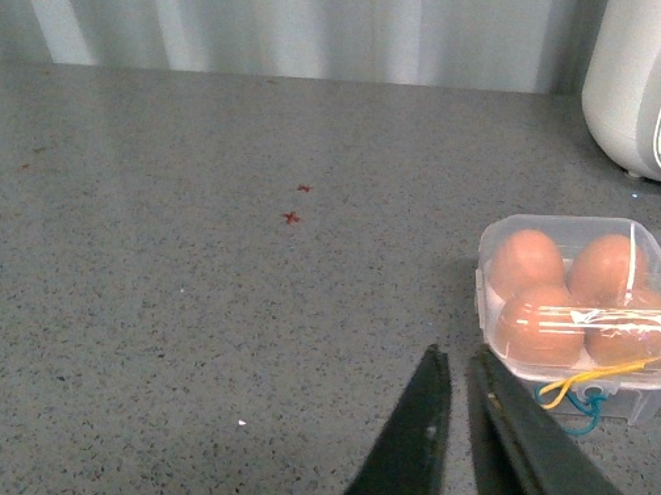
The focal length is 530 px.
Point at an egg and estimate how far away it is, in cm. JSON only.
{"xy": [527, 259], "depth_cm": 28.3}
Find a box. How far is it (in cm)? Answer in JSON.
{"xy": [614, 330], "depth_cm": 23.9}
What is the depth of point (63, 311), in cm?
31.1
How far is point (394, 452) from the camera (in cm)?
7.0
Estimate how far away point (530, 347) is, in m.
0.244
